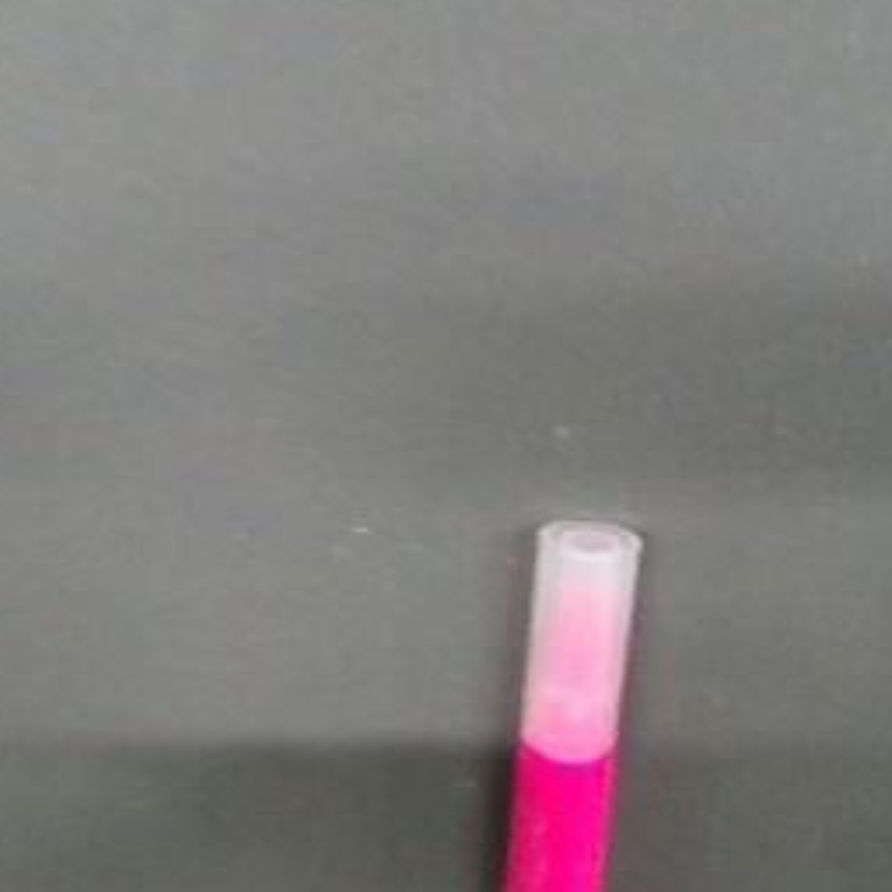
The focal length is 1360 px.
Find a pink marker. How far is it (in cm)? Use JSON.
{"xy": [585, 564], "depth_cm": 21.3}
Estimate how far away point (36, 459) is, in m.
0.214
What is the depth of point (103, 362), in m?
0.210
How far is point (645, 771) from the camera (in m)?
0.231
